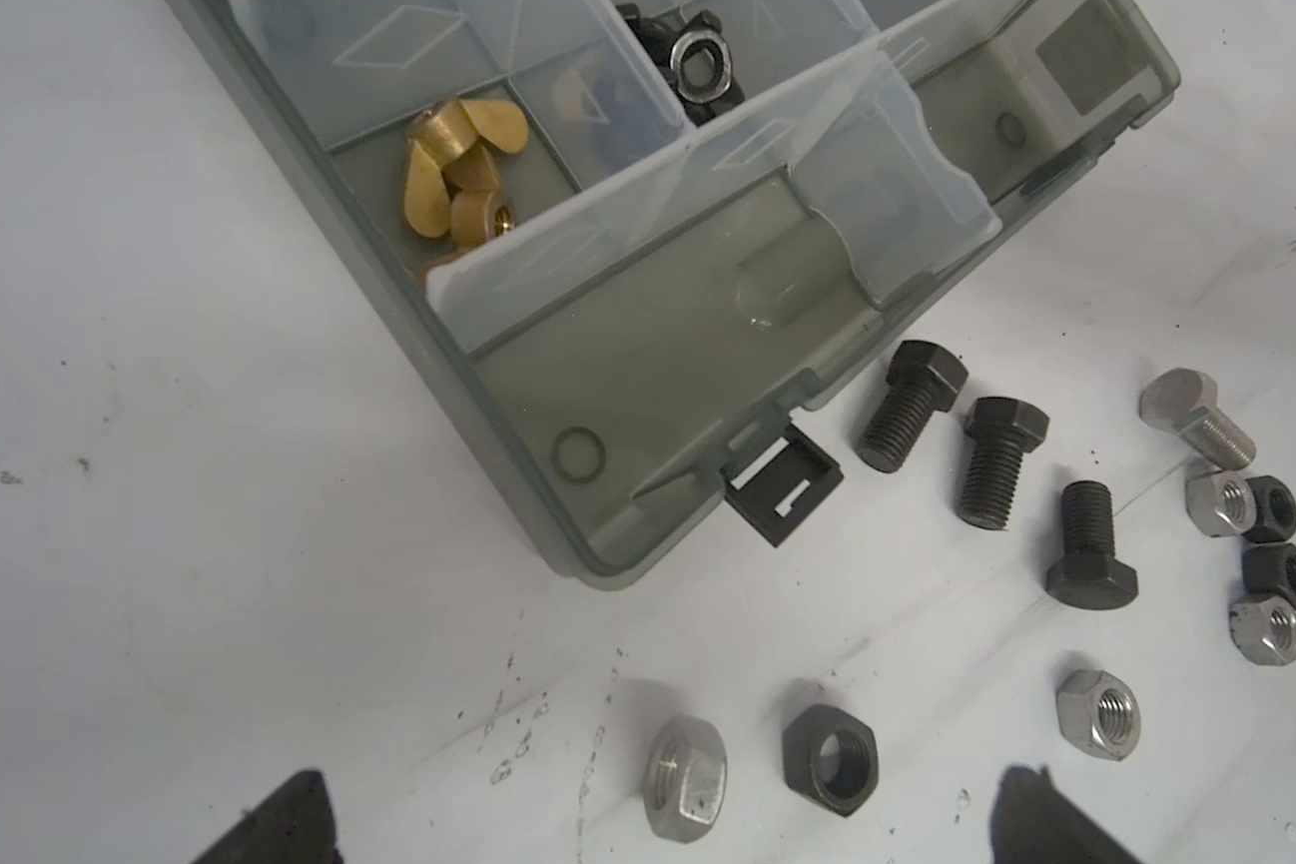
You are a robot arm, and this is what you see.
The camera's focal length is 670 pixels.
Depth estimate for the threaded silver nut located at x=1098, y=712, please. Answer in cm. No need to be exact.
23 centimeters or so.
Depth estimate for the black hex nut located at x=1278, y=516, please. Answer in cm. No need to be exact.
29 centimeters or so.
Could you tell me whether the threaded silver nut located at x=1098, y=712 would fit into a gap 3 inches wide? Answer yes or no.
Yes.
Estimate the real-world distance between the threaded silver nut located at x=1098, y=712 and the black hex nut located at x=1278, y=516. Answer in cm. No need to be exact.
Around 14 centimeters, point to point.
